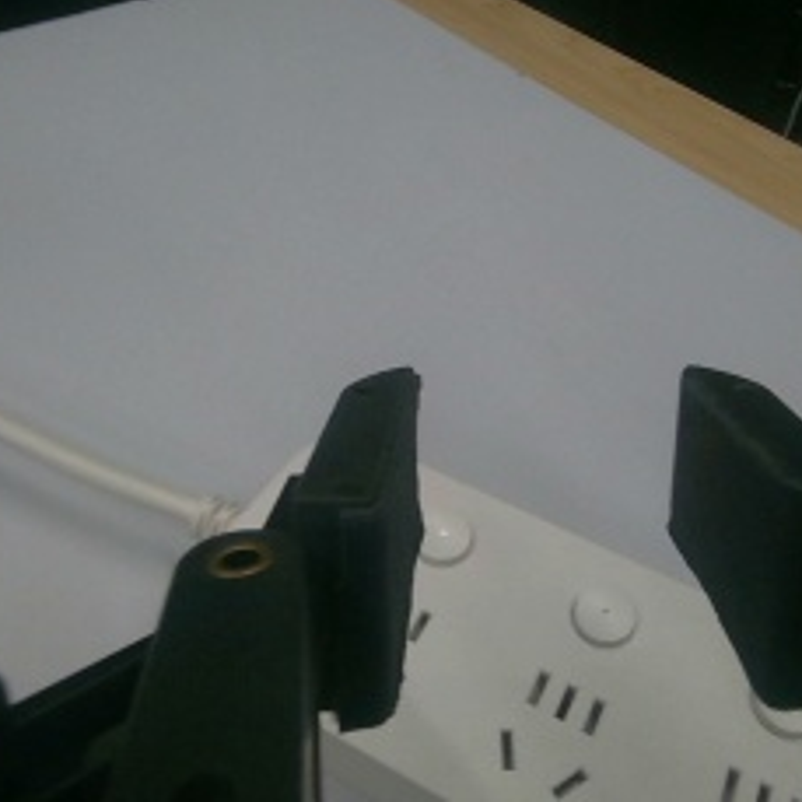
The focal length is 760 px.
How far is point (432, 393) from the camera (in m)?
0.254
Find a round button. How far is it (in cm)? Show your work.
Pixel: (604, 614)
Edge pixels: (572, 618), (635, 618)
Size in pixels = 635 − 572 = 63 px
Actual size ≈ 1.4 cm
Depth = focal length × actual size / size in pixels = 760 × 1.4 / 63 = 16.9 cm
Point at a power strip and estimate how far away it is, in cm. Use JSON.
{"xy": [576, 702], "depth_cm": 15.7}
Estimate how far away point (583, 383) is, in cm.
26.0
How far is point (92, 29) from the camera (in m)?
0.413
